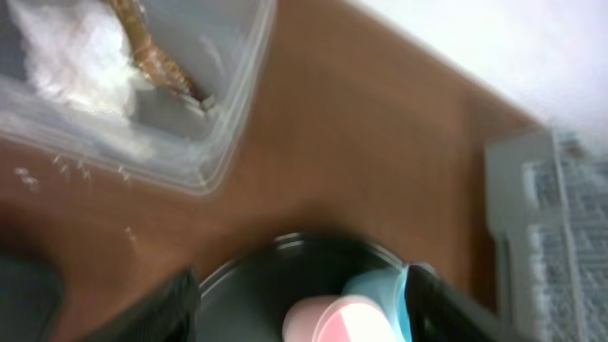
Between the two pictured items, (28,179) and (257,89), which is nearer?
(28,179)

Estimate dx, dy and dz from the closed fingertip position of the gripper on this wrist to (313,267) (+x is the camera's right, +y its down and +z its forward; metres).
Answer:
(0.010, 0.070, 0.239)

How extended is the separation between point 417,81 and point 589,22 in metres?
0.24

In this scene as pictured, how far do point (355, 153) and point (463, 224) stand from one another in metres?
0.20

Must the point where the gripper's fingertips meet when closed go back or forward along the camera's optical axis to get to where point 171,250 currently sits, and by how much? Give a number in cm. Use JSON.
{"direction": "forward", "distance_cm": 18.8}

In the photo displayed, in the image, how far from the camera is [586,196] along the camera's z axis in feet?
1.55

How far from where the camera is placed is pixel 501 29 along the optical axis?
474 millimetres

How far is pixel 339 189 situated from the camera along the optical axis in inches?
15.02

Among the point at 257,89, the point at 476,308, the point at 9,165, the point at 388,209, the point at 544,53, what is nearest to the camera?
the point at 476,308

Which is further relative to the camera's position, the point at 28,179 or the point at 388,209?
the point at 388,209

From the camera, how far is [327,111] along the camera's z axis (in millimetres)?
407

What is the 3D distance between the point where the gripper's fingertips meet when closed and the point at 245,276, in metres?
0.22

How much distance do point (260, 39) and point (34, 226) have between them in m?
0.30

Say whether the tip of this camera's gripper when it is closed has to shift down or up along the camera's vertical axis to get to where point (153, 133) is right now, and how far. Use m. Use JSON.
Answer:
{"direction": "up", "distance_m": 0.070}

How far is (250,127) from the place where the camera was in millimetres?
353

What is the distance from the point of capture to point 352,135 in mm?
415

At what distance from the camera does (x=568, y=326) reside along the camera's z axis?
36.1 cm

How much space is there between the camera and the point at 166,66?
0.945ft

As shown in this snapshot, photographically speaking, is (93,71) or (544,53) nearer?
(93,71)

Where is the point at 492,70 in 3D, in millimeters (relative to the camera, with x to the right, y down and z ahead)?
(335, -181, 547)

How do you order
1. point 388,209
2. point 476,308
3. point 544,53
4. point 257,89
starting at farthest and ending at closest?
point 544,53 > point 388,209 > point 257,89 > point 476,308

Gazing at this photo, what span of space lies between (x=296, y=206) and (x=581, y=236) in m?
0.41

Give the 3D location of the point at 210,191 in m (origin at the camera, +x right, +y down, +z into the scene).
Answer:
(-0.096, 0.020, 0.311)

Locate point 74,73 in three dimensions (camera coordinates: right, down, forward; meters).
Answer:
(-0.188, -0.080, 0.248)

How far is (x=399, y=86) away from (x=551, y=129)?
230mm

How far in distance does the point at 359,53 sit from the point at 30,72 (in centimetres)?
38.7

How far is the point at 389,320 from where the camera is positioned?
0.867 feet
